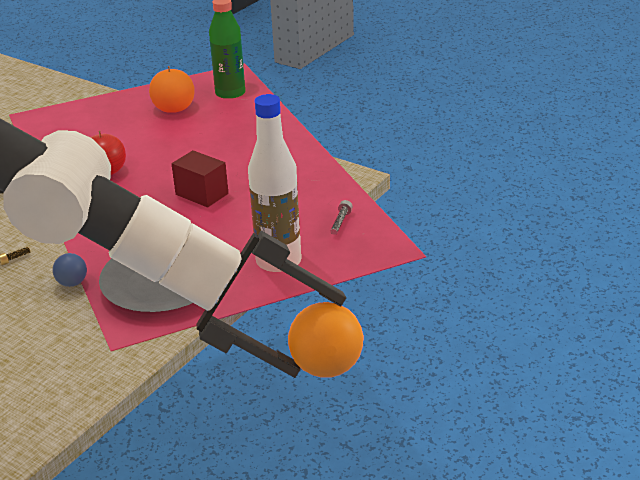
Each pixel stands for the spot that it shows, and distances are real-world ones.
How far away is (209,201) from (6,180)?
55.1 cm

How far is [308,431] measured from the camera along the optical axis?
6.737 ft

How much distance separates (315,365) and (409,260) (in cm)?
38.0

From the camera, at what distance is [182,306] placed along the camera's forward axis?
1.251 metres

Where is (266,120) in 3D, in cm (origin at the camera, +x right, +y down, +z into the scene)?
(-6.3, -14.2, 122.4)

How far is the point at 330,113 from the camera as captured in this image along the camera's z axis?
317.3 centimetres

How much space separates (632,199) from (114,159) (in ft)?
5.376

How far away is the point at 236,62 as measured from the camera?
1.715 m

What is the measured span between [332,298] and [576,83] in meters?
2.477

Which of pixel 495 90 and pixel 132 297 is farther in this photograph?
pixel 495 90

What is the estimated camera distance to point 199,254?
96.4 centimetres

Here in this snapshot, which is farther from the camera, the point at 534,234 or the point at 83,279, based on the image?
the point at 534,234

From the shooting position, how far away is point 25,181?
907mm

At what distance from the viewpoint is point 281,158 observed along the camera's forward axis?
4.100 ft

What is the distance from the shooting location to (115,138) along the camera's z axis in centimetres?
153.0

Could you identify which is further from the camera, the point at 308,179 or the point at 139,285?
the point at 308,179

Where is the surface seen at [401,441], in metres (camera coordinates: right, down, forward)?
(0.160, 0.394, 2.022)
